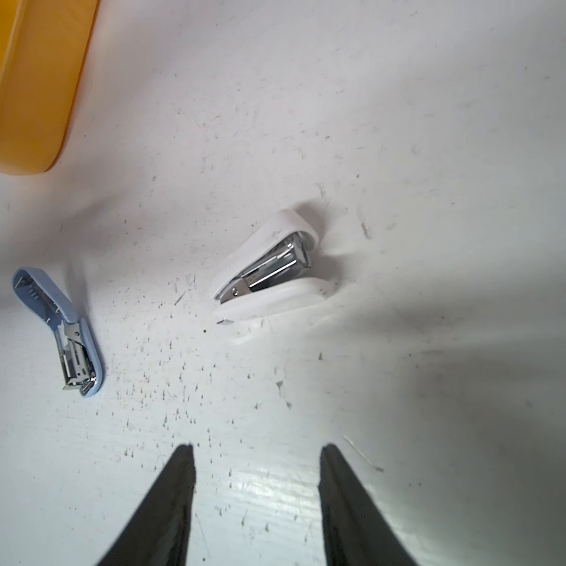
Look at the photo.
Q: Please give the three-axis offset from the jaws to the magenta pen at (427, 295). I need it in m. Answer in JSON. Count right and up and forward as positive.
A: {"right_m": null, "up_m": null, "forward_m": null}
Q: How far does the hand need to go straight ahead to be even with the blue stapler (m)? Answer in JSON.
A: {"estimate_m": 0.138}
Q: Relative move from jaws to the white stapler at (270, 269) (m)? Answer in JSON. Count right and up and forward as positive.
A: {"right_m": 0.009, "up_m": 0.019, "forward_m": 0.083}
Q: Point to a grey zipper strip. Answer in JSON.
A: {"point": null}
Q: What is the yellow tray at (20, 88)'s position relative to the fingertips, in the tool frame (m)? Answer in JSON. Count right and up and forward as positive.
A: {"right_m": -0.214, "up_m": 0.101, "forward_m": 0.276}
